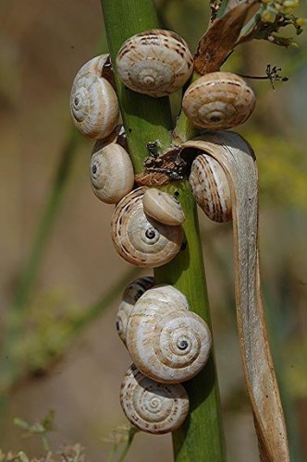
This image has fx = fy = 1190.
estimated width of the white snail shell seen at (166,337): 1.5 centimeters
distance camera to the white snail shell seen at (166,337): 22.2 centimeters
